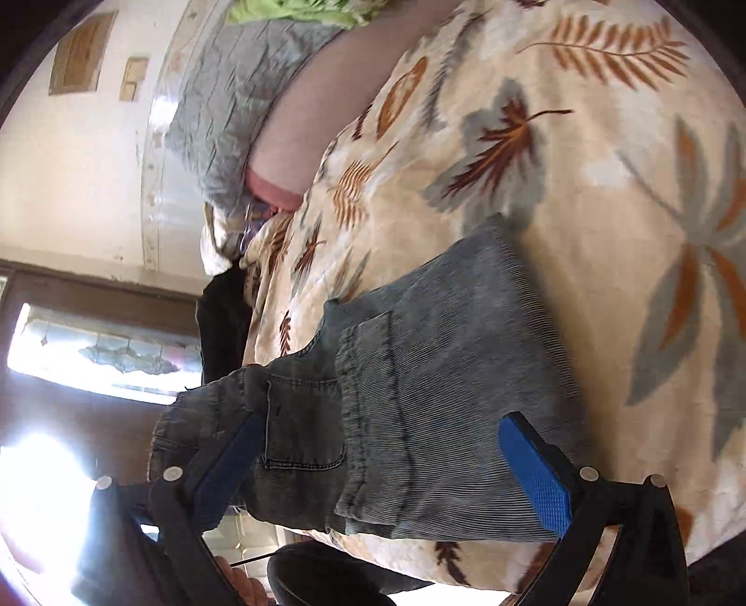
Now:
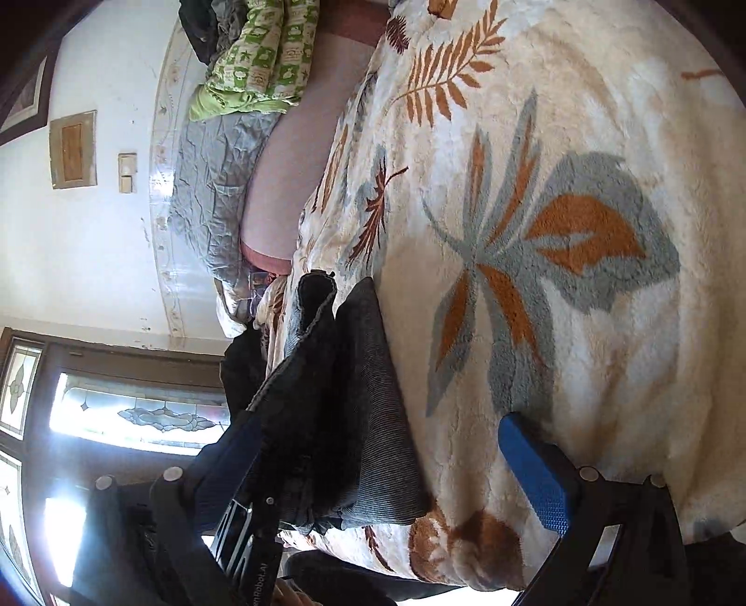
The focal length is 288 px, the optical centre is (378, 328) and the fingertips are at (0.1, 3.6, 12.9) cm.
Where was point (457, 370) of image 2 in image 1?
[685, 352]
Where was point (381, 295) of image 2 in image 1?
[532, 237]
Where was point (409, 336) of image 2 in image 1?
[596, 298]
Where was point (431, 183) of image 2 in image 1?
[625, 138]
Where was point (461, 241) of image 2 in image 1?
[681, 214]
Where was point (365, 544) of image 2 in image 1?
[429, 555]
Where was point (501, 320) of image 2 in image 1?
[729, 309]
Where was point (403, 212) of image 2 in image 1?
[573, 153]
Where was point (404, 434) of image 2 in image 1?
[577, 421]
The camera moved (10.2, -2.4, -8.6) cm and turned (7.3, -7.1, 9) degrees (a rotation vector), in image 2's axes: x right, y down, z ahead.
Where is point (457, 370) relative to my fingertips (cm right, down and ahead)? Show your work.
Same point in image 1: (685, 352)
Lens distortion: too large to triangulate
Estimated depth: about 13.7 cm
Right of the camera: about 3.9 cm
Down from the camera: about 2.1 cm
From the fingertips = (right, down, depth) - fingertips = (3.9, 2.1, 13.7) - (0.1, 3.6, 12.9) = (3.8, -1.5, 0.8) cm
If I closed now, would that point be between the fingertips? maybe
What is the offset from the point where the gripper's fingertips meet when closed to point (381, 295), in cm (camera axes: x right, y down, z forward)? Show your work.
Same point in image 1: (532, 237)
Lens distortion: too large to triangulate
Estimated depth: about 22.9 cm
Right of the camera = (x - centre x) * depth / focal length = (381 - 378) * 22.9 / 288 = 0.2 cm
Down from the camera = (y - centre y) * depth / focal length = (295 - 328) * 22.9 / 288 = -2.6 cm
From the fingertips = (right, down, depth) - fingertips = (0.2, -2.6, 22.9) - (0.1, 3.6, 12.9) = (0.1, -6.2, 10.0) cm
If I closed now, would that point be between the fingertips? no
